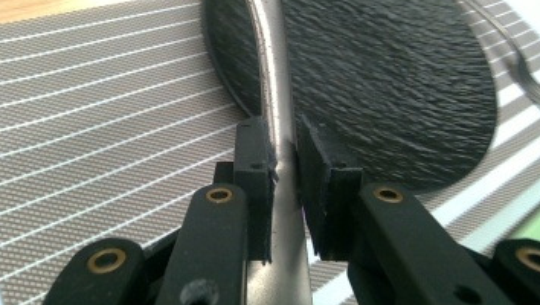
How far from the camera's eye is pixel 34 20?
6.71 inches

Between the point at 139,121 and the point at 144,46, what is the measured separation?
0.162 ft

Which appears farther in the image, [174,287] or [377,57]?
[377,57]

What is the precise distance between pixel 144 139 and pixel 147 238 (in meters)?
0.050

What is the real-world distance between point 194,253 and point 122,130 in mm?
129

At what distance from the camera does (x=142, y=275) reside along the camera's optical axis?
5.7cm

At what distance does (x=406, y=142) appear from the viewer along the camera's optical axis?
0.206 m

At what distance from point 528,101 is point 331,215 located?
29.3cm

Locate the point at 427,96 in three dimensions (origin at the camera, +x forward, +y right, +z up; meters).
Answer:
(0.231, 0.107, 0.038)

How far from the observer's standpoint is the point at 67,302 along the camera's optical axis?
0.047 m

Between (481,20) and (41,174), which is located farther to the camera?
(481,20)

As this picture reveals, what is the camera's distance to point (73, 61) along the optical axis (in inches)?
6.67

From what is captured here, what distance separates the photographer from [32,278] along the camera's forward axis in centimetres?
13.0

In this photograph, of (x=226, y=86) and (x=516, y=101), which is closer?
(x=226, y=86)

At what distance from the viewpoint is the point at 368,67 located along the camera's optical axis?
0.748 feet

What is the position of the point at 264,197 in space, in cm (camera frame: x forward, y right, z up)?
(7.7, -0.1, -1.0)

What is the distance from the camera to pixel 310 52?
0.705ft
